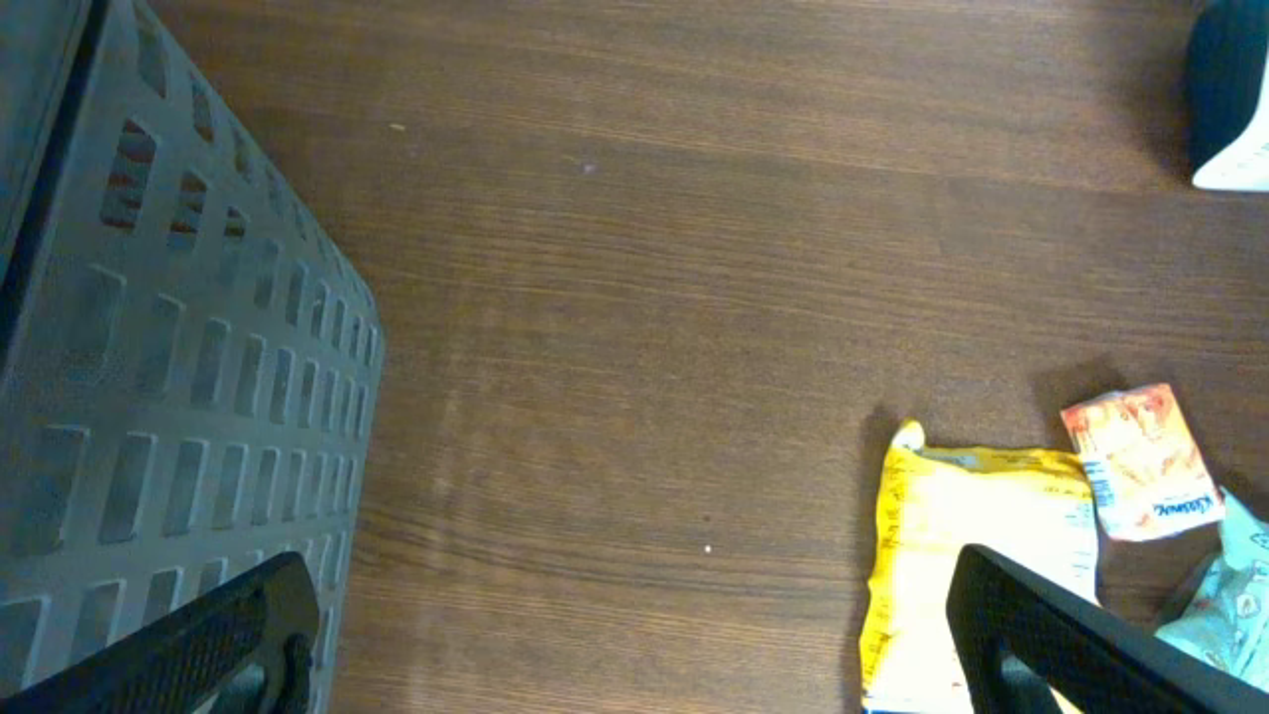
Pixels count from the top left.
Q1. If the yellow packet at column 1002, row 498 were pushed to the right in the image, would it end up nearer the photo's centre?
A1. no

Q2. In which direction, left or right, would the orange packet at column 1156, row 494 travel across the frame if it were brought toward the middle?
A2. left

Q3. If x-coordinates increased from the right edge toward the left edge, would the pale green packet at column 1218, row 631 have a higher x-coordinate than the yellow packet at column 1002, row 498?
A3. no

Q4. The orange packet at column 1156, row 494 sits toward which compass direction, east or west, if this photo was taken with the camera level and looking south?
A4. west

